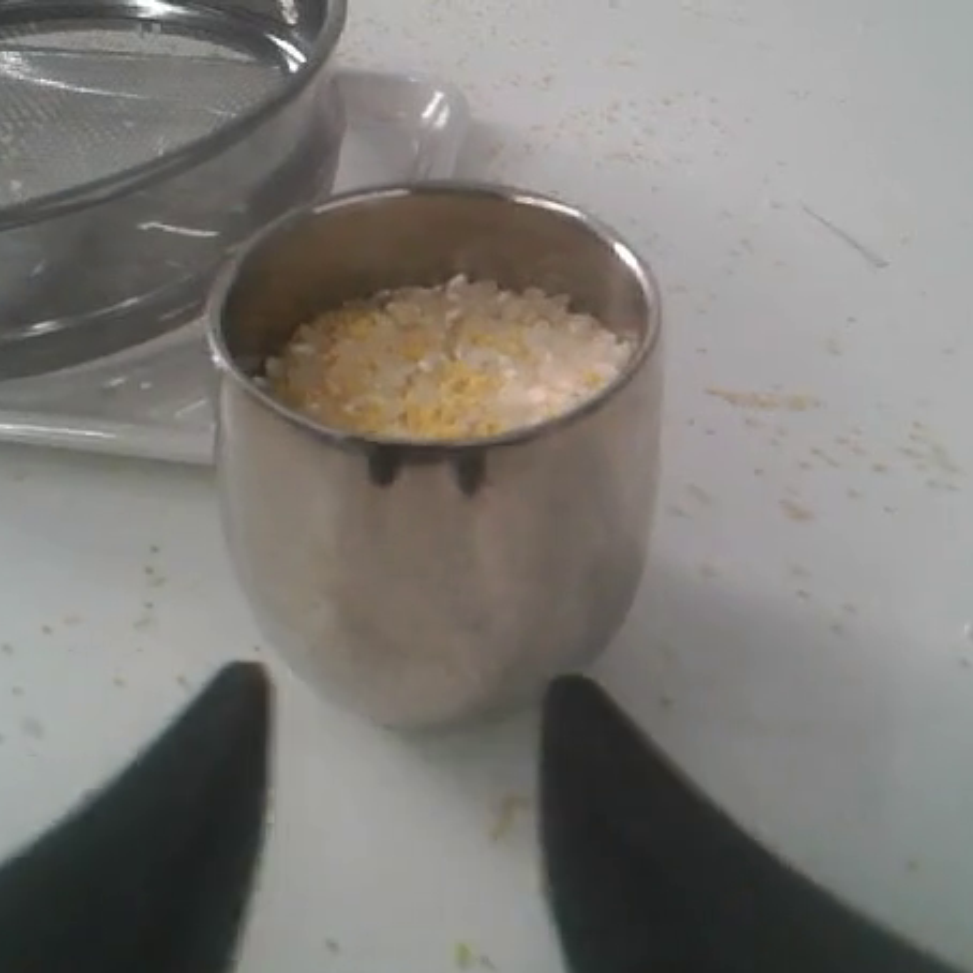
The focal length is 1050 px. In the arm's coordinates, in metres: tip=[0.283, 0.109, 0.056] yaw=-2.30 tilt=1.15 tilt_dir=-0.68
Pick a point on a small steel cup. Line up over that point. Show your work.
Small steel cup: at (423, 579)
Where the gripper would land: (437, 969)
Gap right in the image ≈ 0.001 m
Gap up in the image ≈ 0.033 m
Image right, in the arm's axes = (cos(yaw), sin(yaw)) = (cos(-2.30), sin(-2.30)) = (-0.666, -0.746)
Image up, in the arm's axes = (-sin(yaw), cos(yaw)) = (0.746, -0.666)
Move = gap right × image right + gap up × image up = 0.001 × (-0.666, -0.746) + 0.033 × (0.746, -0.666) = (0.024, -0.023) m
Goal = tip + move = (0.283, 0.109) + (0.024, -0.023) = (0.307, 0.086) m
Length of the move = √(0.024² + (-0.023)²) = 0.033 m
Lined up already (within 0.02 m)? 0.033 ≥ 0.02, so no
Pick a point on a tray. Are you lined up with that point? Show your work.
Tray: at (138, 401)
Where the gripper would land: (437, 969)
Gap right in the image ≈ -0.071 m
Gap up in the image ≈ 0.134 m
Image right, in the arm's axes = (cos(yaw), sin(yaw)) = (cos(-2.30), sin(-2.30)) = (-0.666, -0.746)
Image up, in the arm's axes = (-sin(yaw), cos(yaw)) = (0.746, -0.666)
Move = gap right × image right + gap up × image up = -0.071 × (-0.666, -0.746) + 0.134 × (0.746, -0.666) = (0.147, -0.036) m
Goal = tip + move = (0.283, 0.109) + (0.147, -0.036) = (0.430, 0.073) m
Length of the move = √(0.147² + (-0.036)²) = 0.151 m
Lined up (within 0.02 m)? 0.151 ≥ 0.02, so no
